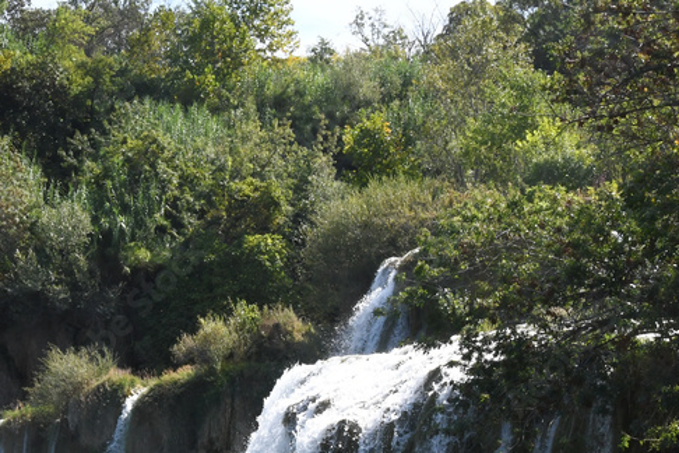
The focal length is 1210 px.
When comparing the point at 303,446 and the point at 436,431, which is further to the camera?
the point at 303,446

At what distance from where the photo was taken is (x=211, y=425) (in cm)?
2250

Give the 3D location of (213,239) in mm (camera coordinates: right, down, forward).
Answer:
(-3168, 329, 30304)

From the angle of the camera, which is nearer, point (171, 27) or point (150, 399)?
point (150, 399)

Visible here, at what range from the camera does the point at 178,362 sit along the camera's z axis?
26138mm

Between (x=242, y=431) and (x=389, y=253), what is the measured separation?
555cm

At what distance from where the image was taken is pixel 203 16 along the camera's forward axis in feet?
152

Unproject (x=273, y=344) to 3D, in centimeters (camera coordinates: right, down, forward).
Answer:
(-126, 224, 2294)

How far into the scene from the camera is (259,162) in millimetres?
33465

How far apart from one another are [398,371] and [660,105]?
19.4 feet

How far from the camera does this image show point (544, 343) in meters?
10.7

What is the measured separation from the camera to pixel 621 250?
1038 centimetres

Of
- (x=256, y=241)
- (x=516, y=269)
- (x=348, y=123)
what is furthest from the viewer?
(x=348, y=123)

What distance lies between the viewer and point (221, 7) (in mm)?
46679

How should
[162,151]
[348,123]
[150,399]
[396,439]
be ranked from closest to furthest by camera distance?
[396,439]
[150,399]
[162,151]
[348,123]

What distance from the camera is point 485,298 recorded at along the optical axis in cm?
1133

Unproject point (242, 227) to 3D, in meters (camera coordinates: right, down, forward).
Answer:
(-2.43, 0.02, 30.27)

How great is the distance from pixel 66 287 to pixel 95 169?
627 centimetres

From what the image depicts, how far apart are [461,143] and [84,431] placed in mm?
12218

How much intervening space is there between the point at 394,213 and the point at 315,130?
1591 cm

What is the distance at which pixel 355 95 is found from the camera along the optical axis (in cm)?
4276

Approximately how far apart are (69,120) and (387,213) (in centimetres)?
1961

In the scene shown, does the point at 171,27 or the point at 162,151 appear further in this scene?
the point at 171,27
